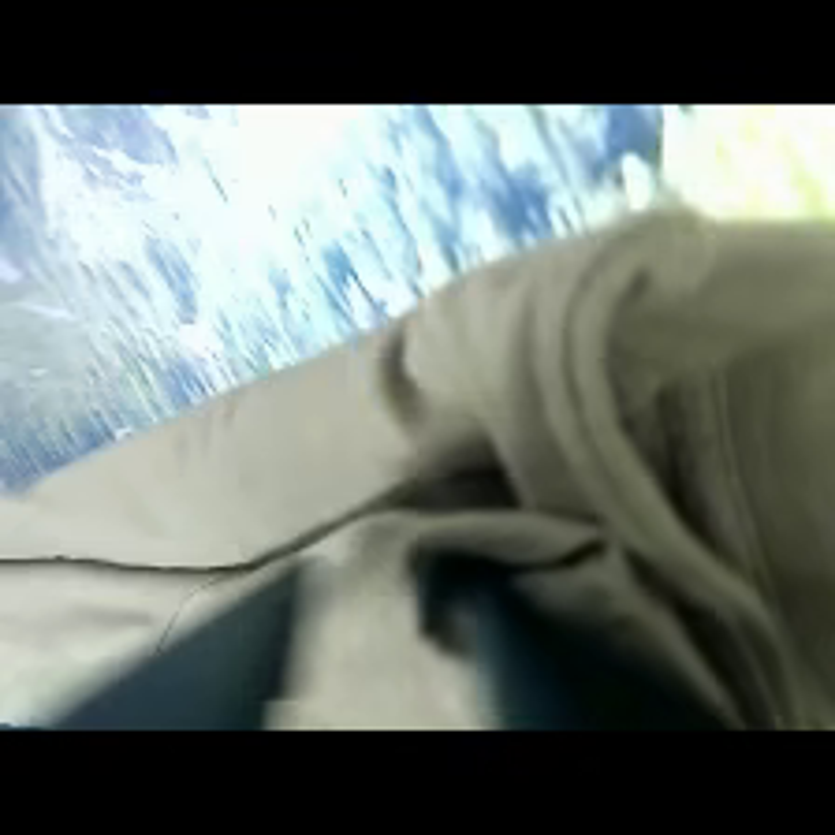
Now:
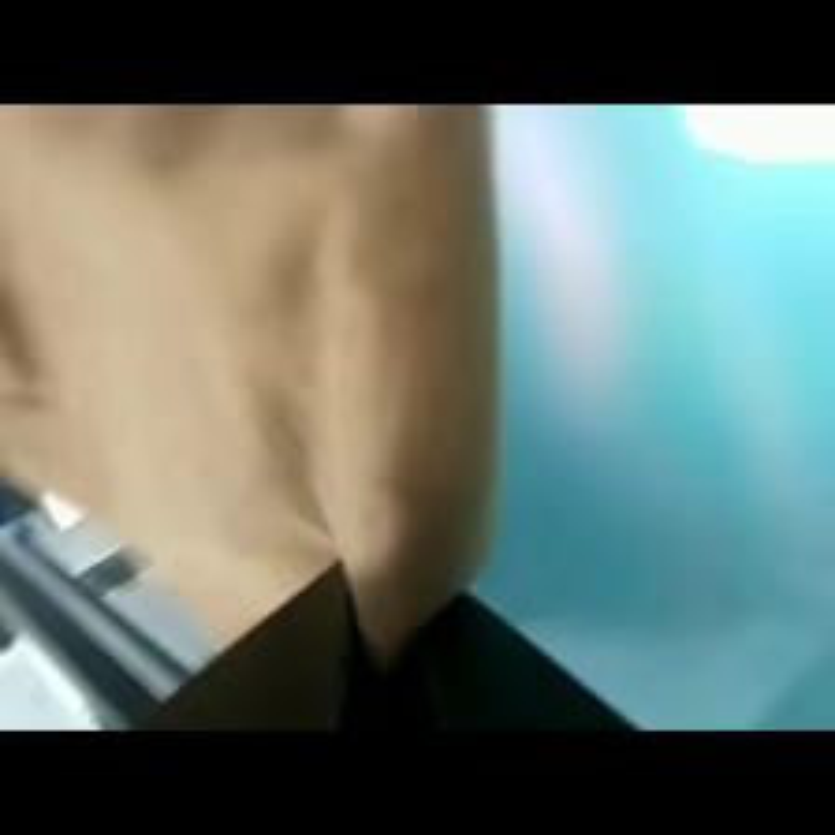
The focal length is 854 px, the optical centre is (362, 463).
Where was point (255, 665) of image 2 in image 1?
on the gripper
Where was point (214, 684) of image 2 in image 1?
on the gripper
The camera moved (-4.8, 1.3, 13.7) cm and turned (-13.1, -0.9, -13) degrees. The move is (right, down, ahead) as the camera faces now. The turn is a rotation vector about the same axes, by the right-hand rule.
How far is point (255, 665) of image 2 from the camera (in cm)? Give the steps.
Match in image 1: it moves with the camera, so can't triangulate
Depth by eye: about 13.3 cm
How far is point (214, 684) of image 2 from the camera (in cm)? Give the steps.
Match in image 1: it moves with the camera, so can't triangulate
Depth by eye: about 13.0 cm
